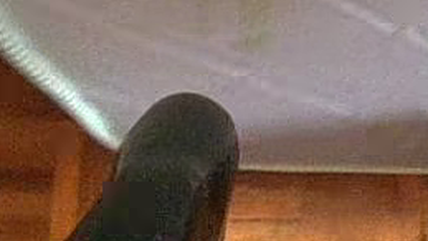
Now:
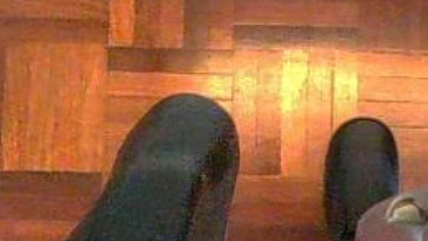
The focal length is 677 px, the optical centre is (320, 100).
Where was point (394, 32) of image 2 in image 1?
[337, 223]
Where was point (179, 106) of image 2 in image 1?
on the gripper
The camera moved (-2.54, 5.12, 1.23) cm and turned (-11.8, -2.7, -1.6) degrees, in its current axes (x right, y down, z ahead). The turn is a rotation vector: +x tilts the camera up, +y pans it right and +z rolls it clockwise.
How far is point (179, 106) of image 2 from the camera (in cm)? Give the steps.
Same point in image 1: it moves with the camera, so can't triangulate
Estimated depth ≈ 9.7 cm
